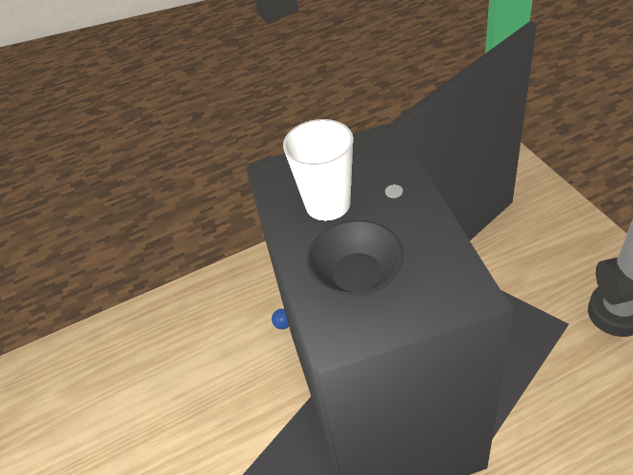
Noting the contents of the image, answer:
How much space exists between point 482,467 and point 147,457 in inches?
21.65

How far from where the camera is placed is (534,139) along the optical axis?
2.79 metres

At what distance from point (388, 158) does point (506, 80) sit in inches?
13.41

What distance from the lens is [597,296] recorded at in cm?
116.3

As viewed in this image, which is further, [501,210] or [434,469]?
[501,210]

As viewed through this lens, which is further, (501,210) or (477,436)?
(501,210)

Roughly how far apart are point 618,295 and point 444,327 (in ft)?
1.67

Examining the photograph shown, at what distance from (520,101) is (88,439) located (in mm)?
966

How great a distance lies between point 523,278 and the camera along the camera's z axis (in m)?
1.25

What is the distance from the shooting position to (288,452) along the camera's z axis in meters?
1.08

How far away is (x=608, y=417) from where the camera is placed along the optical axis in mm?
1047

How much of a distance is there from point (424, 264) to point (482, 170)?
503mm

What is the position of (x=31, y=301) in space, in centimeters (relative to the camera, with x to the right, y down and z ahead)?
(-108.5, 24.6, 252.6)

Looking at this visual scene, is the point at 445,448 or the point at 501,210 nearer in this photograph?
the point at 445,448

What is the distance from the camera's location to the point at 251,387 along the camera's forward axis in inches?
46.00

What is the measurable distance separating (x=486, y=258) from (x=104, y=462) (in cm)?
79.5

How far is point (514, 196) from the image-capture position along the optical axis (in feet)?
4.60

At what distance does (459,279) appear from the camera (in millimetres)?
743

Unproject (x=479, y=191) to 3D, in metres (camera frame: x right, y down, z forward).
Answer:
(0.312, -0.088, 1.243)

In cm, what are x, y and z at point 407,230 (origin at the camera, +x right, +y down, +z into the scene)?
(11.2, -0.9, 80.4)

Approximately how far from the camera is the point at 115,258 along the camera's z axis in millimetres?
2627
